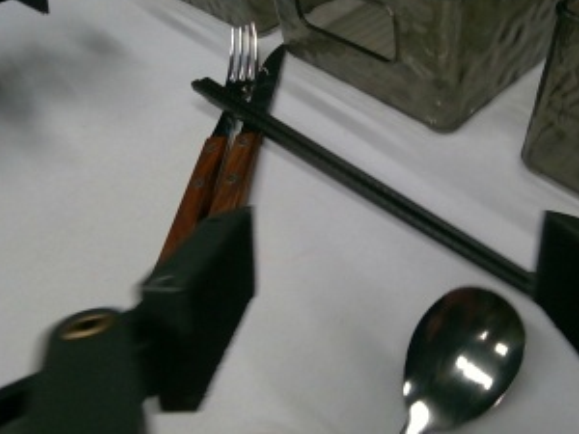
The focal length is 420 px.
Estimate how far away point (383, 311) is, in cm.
16.7
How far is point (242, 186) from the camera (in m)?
0.209
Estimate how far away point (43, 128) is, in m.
0.283
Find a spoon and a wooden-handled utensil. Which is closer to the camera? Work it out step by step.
Spoon: at (464, 352), depth ~ 14.0 cm
Wooden-handled utensil: at (197, 189), depth ~ 20.9 cm
Comparison: 14.0 < 20.9
Answer: spoon
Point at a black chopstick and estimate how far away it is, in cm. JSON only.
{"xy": [359, 189], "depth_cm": 20.5}
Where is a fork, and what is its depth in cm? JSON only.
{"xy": [242, 53], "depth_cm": 29.3}
